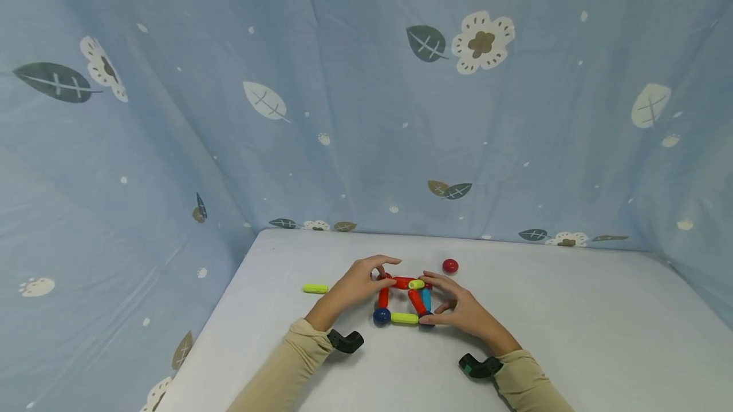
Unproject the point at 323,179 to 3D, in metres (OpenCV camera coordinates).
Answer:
(-0.098, -0.062, 0.570)

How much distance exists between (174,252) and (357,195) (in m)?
0.351

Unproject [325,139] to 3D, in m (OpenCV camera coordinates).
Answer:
(-0.081, -0.136, 0.493)

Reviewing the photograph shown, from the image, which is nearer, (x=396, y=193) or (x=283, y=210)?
(x=396, y=193)

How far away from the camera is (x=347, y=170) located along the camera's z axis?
1.762 ft

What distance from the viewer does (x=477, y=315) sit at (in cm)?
45.8

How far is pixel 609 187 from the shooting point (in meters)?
0.516

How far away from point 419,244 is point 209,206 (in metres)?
0.493

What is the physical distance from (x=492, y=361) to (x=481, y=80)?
1.625 feet

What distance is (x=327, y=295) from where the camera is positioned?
1.510ft

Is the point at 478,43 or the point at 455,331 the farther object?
the point at 455,331

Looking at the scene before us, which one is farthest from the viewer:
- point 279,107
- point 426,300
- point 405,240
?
point 405,240

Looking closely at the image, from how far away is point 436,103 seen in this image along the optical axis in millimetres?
416

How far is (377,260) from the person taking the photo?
0.501 m

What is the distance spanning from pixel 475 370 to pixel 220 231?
1.927 ft

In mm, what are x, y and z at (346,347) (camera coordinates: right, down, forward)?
(-37, 253, 427)

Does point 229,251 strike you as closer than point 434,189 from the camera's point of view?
No

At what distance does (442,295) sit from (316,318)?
0.274 m

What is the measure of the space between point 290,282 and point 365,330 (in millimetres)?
204

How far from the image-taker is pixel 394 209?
61.2cm

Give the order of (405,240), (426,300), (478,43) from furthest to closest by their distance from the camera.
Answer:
(405,240)
(426,300)
(478,43)

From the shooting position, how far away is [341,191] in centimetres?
58.7

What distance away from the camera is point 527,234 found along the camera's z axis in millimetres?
649
